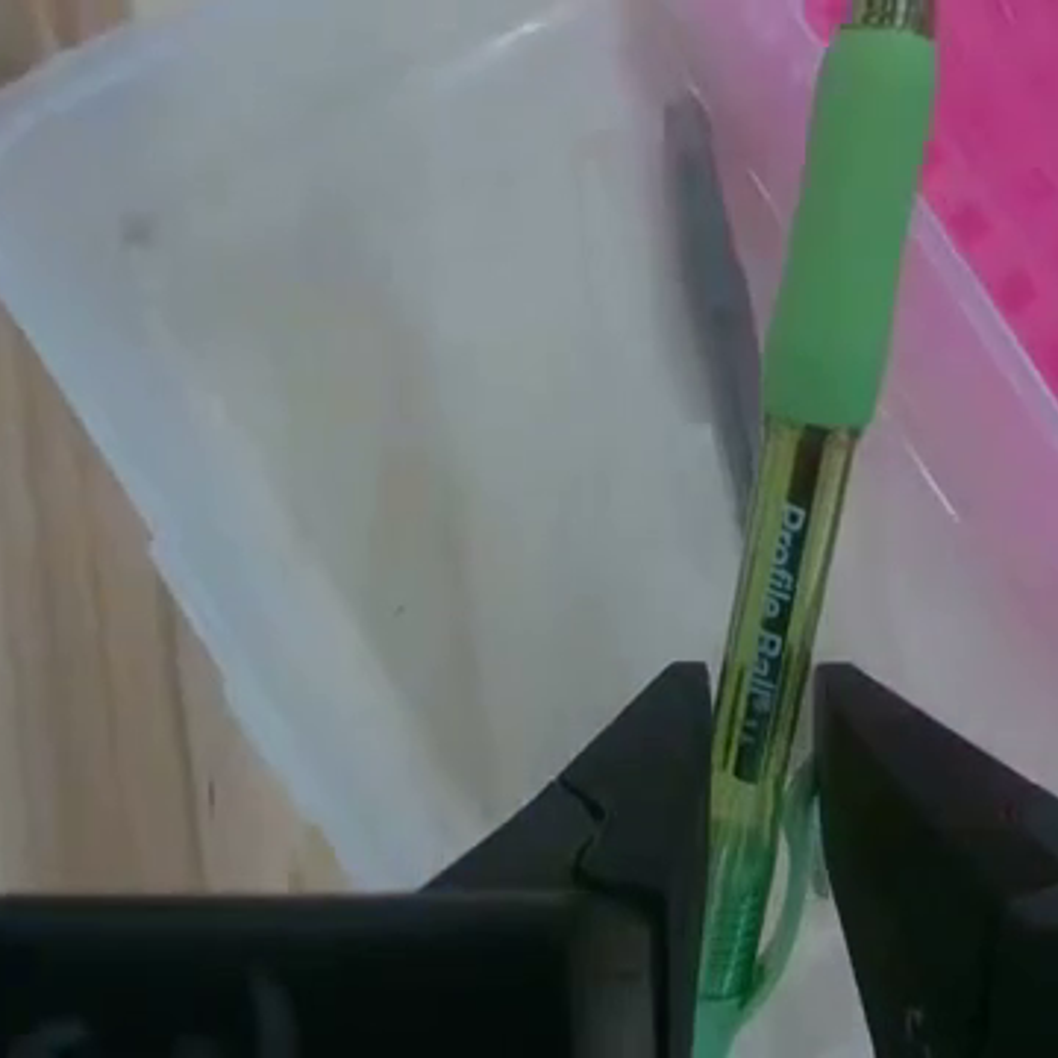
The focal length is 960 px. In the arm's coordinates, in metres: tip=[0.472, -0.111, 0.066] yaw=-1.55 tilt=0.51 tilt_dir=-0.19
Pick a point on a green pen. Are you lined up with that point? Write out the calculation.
Green pen: pixel (830, 327)
Spot straight below the gripper: (756, 699)
Error right in the picture ≈ 0.001 m
Error up in the picture ≈ 0.034 m
Picture right, in the arm's axes = (cos(yaw), sin(yaw)) = (cos(-1.55), sin(-1.55)) = (0.021, -1.000)
Picture up, in the arm's axes = (-sin(yaw), cos(yaw)) = (1.000, 0.021)
Move = error right × picture right + error up × picture up = 0.001 × (0.021, -1.000) + 0.034 × (1.000, 0.021) = (0.034, 0.000) m
Target = tip + move = (0.472, -0.111) + (0.034, 0.000) = (0.506, -0.111) m
Distance to move = √(0.034² + 0.000²) = 0.034 m
Lined up (within 0.02 m)? 0.034 ≥ 0.02, so no
